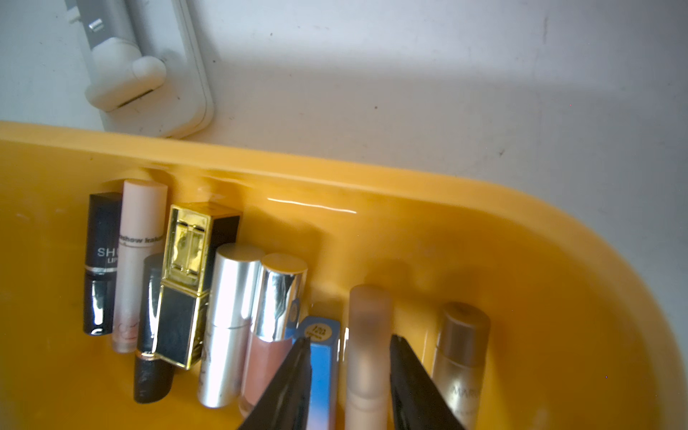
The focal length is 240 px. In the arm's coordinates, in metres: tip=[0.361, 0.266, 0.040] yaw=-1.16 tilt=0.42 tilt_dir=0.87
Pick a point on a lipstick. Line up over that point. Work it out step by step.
Lipstick: at (106, 202)
Where the gripper would land: (353, 331)
Offset right in the image ≈ -0.132 m
Offset up in the image ≈ 0.053 m
Image right, in the arm's axes = (cos(yaw), sin(yaw)) = (cos(-1.16), sin(-1.16)) = (0.399, -0.917)
Image up, in the arm's axes = (-sin(yaw), cos(yaw)) = (0.917, 0.399)
Move = offset right × image right + offset up × image up = -0.132 × (0.399, -0.917) + 0.053 × (0.917, 0.399) = (-0.004, 0.142) m
Target = tip + move = (0.361, 0.266) + (-0.004, 0.142) = (0.357, 0.408) m
Length of the move = √((-0.004)² + 0.142²) = 0.142 m
Lined up already (within 0.02 m)? 0.142 ≥ 0.02, so no
